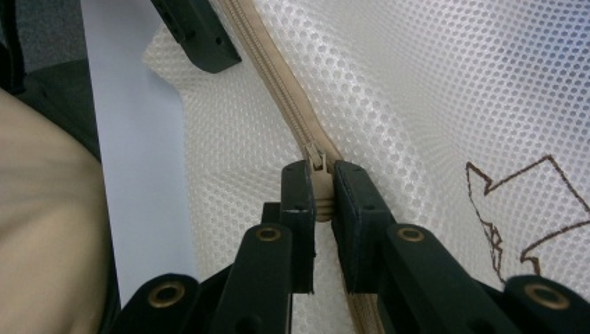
1. What's the z-distance of the surface at (x=338, y=230) from the camera?
[A] 1.9 centimeters [B] 4.1 centimeters [C] 8.8 centimeters
C
2. Is it the case that the surface at (x=121, y=248) is closer to the camera than the surface at (x=359, y=234)?
[A] Yes [B] No
B
3. Say which is more distant from the camera: the surface at (x=443, y=184) or the surface at (x=195, y=216).
[A] the surface at (x=443, y=184) [B] the surface at (x=195, y=216)
B
4. I want the one farther from the camera, the surface at (x=49, y=68) or the surface at (x=571, y=68).
[A] the surface at (x=571, y=68) [B] the surface at (x=49, y=68)
B
5. How far is the surface at (x=49, y=68) to the surface at (x=359, y=234)?
[A] 32.6 centimeters [B] 168.6 centimeters [C] 56.4 centimeters [D] 97.5 centimeters
A
